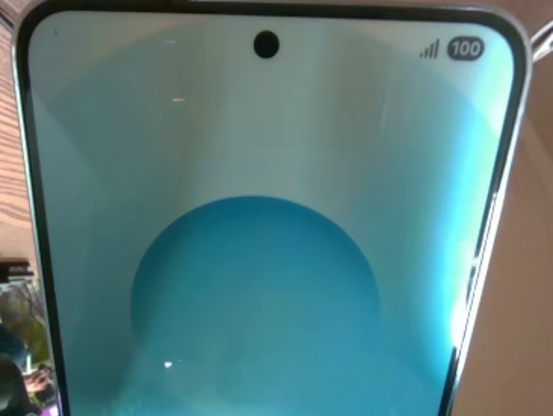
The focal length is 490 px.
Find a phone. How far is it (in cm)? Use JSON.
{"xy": [269, 141], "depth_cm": 7.0}
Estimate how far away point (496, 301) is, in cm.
84.2
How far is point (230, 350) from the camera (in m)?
0.081
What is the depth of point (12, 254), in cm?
54.8
